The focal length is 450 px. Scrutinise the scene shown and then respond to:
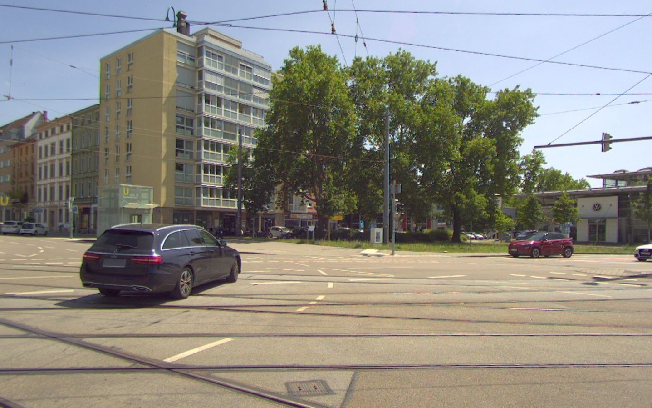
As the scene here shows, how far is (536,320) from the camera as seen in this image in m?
7.25

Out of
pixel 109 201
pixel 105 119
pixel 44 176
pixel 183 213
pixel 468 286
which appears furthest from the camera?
pixel 44 176

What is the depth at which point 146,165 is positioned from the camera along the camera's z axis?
51.7m

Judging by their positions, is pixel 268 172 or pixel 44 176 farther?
pixel 44 176

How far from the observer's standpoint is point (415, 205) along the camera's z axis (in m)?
56.2

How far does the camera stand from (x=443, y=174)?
159ft

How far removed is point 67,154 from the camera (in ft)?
216

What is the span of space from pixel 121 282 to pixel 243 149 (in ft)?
141

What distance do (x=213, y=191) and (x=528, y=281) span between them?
4661 cm

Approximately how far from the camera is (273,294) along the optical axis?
355 inches

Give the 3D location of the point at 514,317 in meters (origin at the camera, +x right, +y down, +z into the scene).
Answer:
(3.19, 1.85, 7.65)

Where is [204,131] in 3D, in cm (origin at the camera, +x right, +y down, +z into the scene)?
(-1470, -842, 5390)

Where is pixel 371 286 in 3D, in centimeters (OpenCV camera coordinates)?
(109, 189, 1065)

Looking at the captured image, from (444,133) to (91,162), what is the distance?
46949 millimetres

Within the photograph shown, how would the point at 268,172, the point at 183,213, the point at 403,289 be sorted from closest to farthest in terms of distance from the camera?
the point at 403,289
the point at 268,172
the point at 183,213

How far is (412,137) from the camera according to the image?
47.4 metres

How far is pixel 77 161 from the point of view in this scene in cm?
6374

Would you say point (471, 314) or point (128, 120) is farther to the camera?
point (128, 120)

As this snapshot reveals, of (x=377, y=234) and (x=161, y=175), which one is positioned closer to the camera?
(x=377, y=234)

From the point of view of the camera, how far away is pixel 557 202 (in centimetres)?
3971

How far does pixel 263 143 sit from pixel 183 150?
38.7ft

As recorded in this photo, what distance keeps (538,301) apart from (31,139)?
3393 inches

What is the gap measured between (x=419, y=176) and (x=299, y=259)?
115 ft
